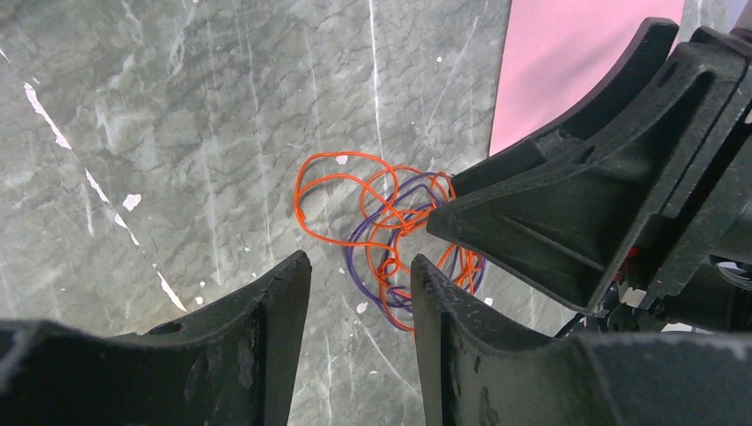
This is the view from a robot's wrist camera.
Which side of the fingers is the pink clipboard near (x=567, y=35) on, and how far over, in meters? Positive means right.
0.160
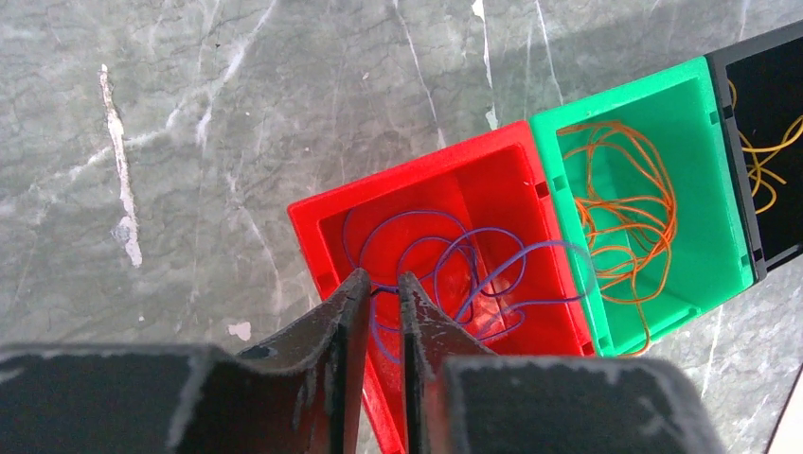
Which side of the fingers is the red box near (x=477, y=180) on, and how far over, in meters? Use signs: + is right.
0.051
